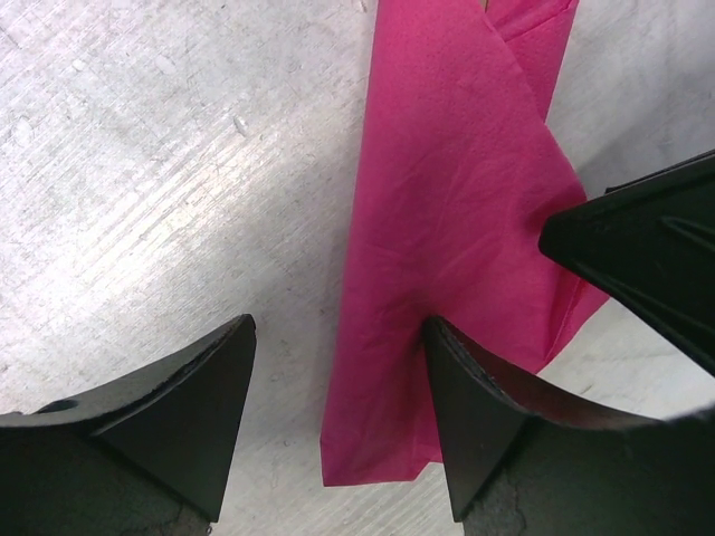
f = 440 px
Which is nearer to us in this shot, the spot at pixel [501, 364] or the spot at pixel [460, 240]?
the spot at pixel [501, 364]
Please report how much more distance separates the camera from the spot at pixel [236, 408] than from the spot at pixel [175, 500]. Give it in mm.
41 mm
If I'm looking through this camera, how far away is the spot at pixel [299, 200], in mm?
147 mm
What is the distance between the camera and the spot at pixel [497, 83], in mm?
135 mm
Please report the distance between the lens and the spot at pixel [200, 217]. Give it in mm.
143 mm
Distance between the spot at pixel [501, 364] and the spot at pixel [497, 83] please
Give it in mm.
88 mm
